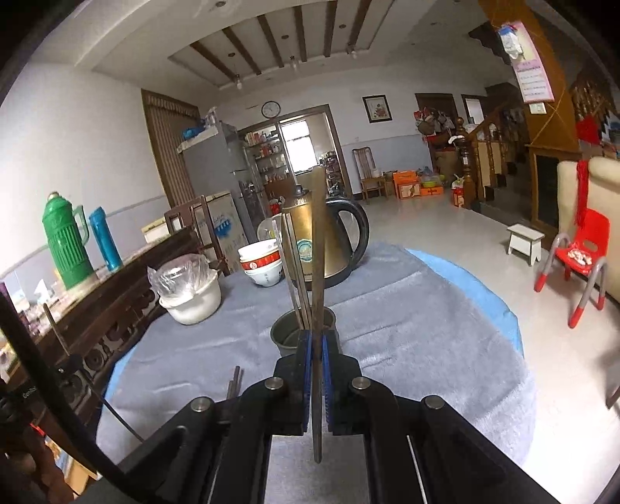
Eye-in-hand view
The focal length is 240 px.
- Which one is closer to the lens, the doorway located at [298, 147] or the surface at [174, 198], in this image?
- The surface at [174, 198].
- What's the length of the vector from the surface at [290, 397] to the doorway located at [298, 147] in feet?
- 16.4 feet.
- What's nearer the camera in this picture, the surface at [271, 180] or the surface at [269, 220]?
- The surface at [269, 220].
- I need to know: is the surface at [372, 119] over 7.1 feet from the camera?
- Yes.
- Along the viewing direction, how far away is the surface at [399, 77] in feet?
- 10.9 feet.
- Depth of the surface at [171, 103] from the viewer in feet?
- 7.3 feet.
